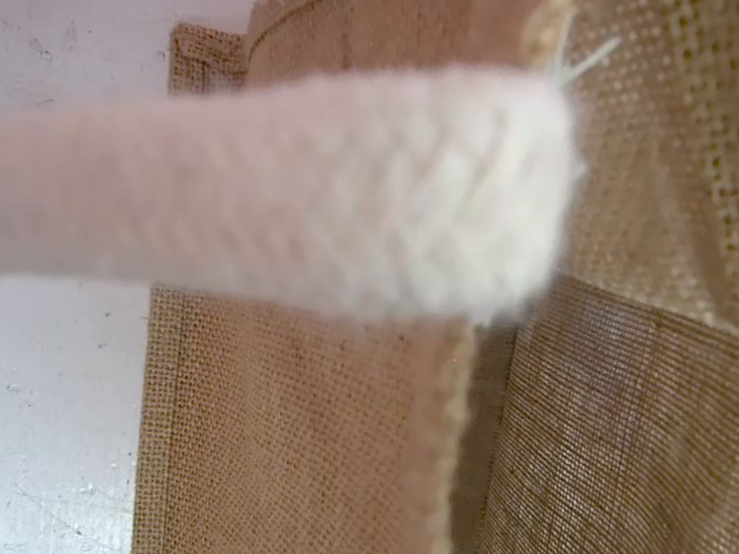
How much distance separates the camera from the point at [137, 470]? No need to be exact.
The distance between the camera and the point at [137, 470] comes out to 247 mm.
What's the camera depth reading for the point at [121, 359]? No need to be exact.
The estimated depth of the point at [121, 359] from the camera is 250 mm.
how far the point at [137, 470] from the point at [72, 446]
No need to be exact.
The point at [137, 470] and the point at [72, 446] are 25 mm apart.
